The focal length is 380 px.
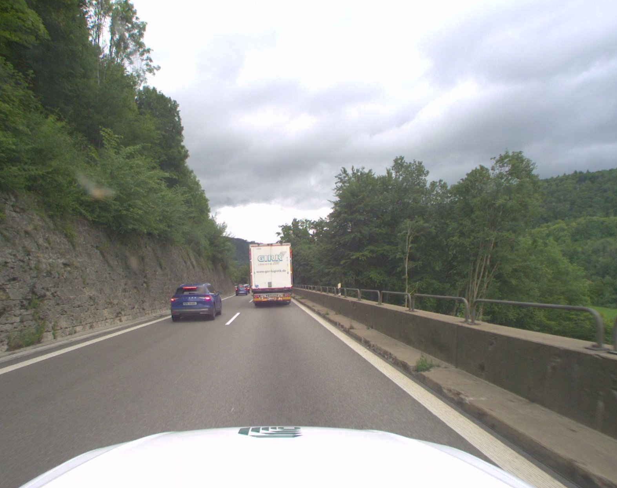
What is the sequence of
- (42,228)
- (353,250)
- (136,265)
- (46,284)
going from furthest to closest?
(353,250)
(136,265)
(42,228)
(46,284)

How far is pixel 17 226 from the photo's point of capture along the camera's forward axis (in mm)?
10136

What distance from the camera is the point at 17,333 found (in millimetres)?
8548

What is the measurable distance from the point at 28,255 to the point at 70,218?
347cm

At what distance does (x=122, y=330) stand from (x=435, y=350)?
10.5 meters

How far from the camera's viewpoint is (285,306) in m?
22.9

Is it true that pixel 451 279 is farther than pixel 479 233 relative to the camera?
Yes

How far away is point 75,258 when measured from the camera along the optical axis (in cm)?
1292

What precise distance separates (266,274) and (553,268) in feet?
154

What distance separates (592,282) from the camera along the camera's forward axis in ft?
186

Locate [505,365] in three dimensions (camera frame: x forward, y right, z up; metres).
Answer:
(5.01, 2.46, -1.53)

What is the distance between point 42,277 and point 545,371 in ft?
40.0

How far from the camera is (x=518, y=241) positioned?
4949 cm

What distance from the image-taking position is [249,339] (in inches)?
400

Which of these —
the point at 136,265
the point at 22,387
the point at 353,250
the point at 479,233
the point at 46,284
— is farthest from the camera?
the point at 353,250

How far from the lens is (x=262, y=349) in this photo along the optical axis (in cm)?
849

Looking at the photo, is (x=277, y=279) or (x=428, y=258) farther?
(x=428, y=258)

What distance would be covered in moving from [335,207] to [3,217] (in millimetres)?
49207

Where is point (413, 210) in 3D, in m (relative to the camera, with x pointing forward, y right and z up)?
(54.63, 13.98, 4.32)

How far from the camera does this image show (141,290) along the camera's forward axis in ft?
61.4

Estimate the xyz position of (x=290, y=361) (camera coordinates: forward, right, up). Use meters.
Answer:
(7.23, -0.38, -2.26)

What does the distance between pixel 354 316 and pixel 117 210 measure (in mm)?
11859

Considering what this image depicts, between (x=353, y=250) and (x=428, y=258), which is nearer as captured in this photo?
(x=428, y=258)
